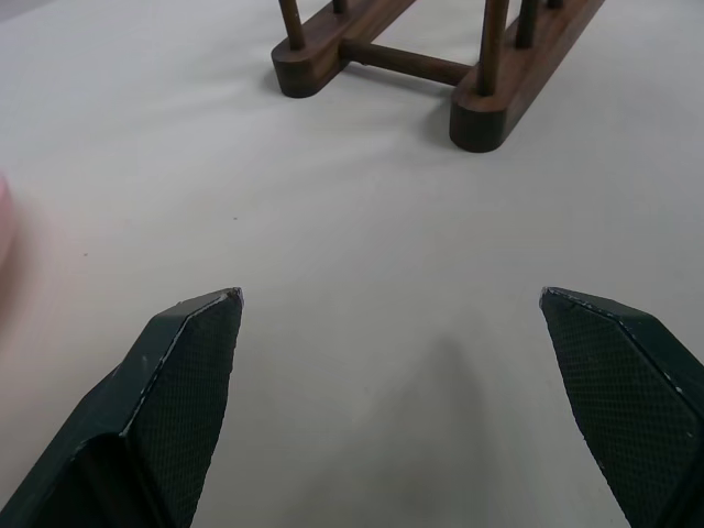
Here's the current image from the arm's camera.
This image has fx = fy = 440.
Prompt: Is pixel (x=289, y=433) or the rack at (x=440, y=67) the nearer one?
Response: Pixel (x=289, y=433).

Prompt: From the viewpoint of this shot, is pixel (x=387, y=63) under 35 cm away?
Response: Yes.

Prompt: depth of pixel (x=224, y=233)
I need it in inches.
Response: About 6.1 in.

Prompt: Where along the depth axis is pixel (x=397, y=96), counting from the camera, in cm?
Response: About 19.6 cm.

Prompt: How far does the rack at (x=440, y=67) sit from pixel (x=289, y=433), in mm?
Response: About 161 mm.

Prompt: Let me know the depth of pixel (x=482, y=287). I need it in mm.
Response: About 128 mm.

